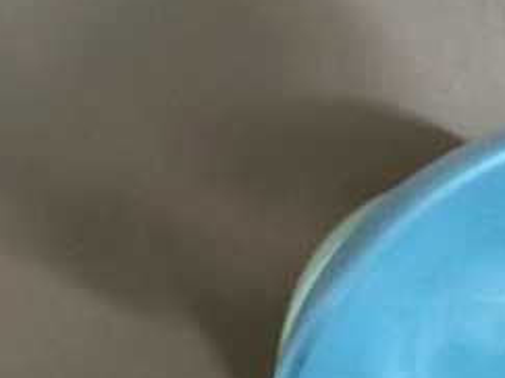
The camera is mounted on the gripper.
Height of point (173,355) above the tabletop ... 0.0 centimeters.
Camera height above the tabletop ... 28.6 centimeters.
